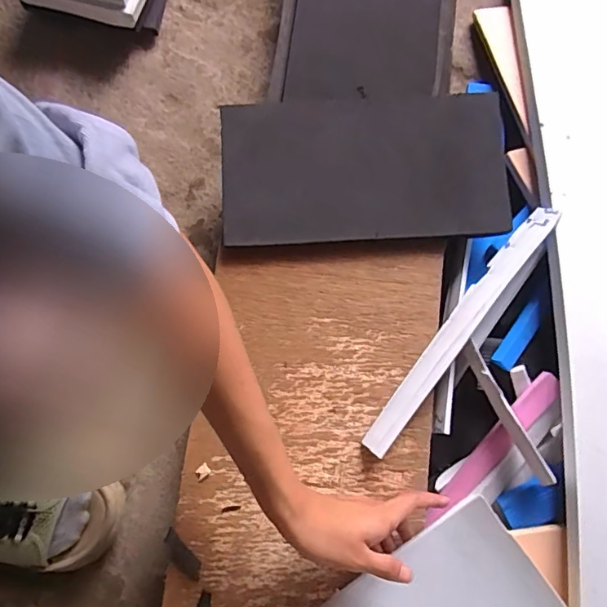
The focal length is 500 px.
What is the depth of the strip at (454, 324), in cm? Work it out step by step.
Endpoints: (548, 208), (367, 450)
True size ≈ 28.5 cm
Size in pixels = √((548 - 367)² + (450 - 208)²) = 302 px
Distance from the camera = focal length · true size / size in pixels = 500 · 28.5 / 302 = 47.2 cm
